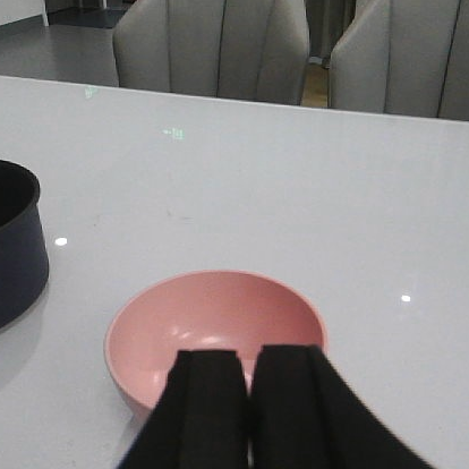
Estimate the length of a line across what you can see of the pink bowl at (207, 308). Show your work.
Actual size ≈ 14.1 cm
Edge pixels: (108, 363), (306, 301)
Size in pixels = sqrt((306 - 108)^2 + (363 - 301)^2) = 207 px
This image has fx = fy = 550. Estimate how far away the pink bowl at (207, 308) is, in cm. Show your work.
Distance = focal length * actual size / size in pixels = 550 * 14.1 / 207 = 37.5 cm
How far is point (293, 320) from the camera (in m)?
0.403
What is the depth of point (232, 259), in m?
0.519
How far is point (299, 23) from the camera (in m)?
1.152
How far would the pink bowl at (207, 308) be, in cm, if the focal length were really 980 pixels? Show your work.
Distance = focal length * actual size / size in pixels = 980 * 14.1 / 207 = 66.8 cm
